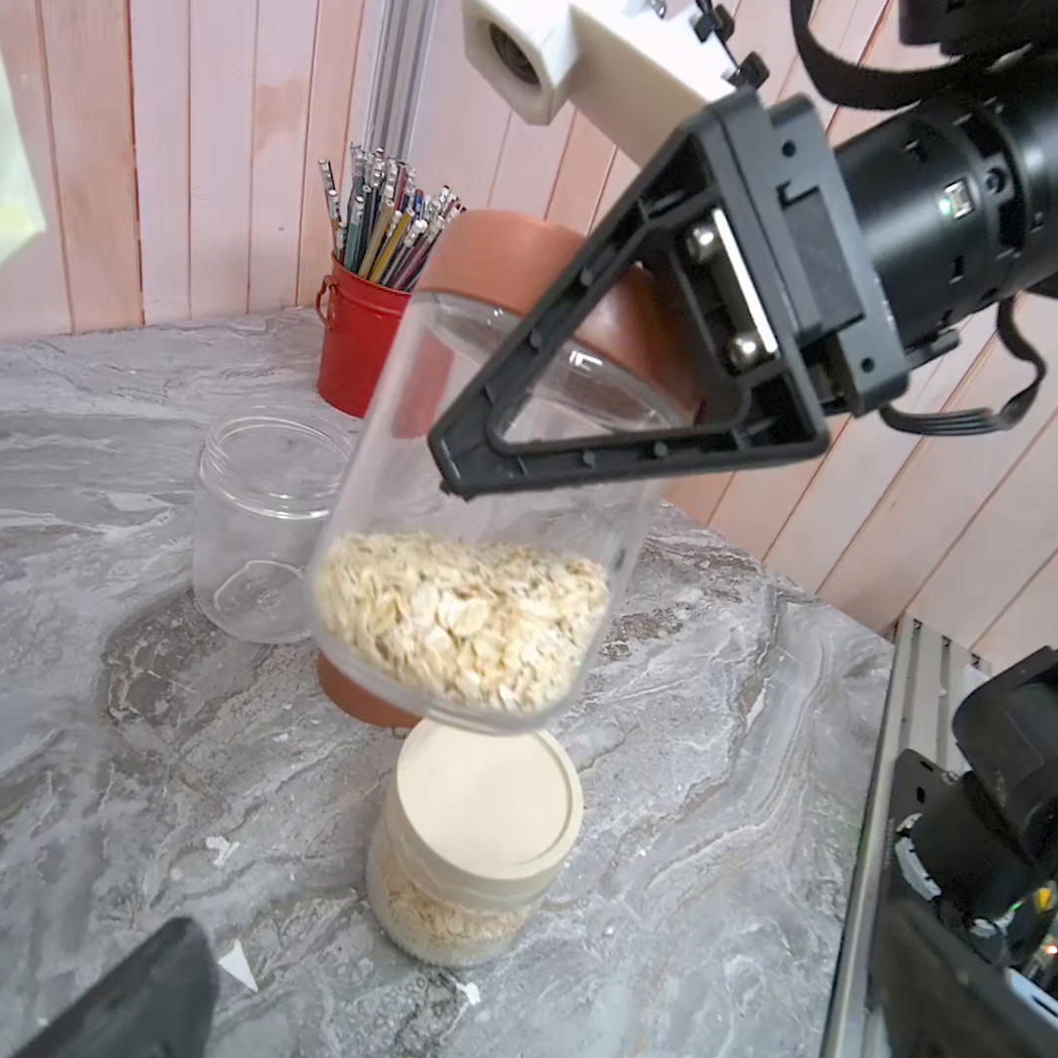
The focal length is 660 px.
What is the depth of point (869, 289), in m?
0.138
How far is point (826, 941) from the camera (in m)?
0.355
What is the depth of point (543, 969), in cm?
29.6
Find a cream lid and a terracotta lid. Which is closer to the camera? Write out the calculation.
Cream lid: pixel (488, 793), depth: about 26.4 cm
Terracotta lid: pixel (501, 254), depth: about 15.1 cm
Depths: 15.1 < 26.4
Answer: terracotta lid
